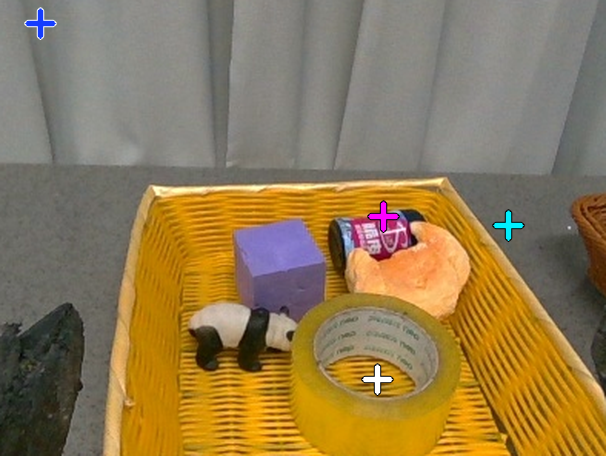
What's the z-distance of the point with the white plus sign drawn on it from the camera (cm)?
44.8 centimeters from the camera.

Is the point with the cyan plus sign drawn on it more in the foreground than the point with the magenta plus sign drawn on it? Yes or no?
no

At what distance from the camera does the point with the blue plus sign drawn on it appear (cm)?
Its depth is about 60.6 centimeters.

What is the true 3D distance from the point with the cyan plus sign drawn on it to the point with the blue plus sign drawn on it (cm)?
~52.2 centimeters

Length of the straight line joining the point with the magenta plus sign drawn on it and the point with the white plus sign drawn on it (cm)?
Around 14.6 centimeters.

